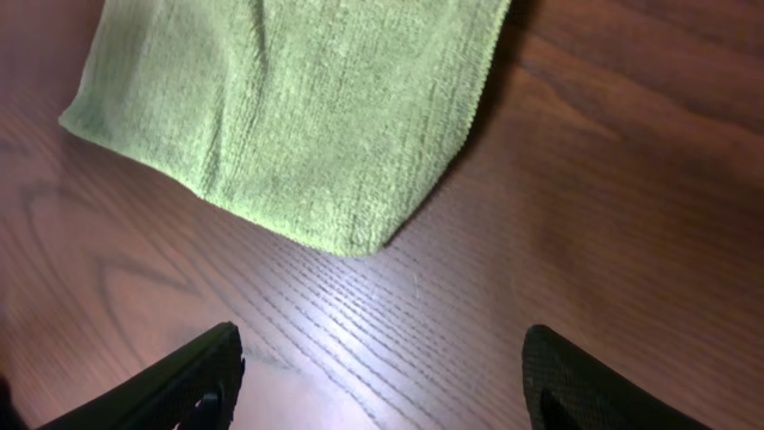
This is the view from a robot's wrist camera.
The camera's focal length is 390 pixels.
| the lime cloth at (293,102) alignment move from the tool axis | 0.05 metres left, 0.04 metres up |
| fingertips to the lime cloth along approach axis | 0.15 metres |
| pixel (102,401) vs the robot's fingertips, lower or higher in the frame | lower |
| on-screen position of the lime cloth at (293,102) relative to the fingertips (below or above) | above |
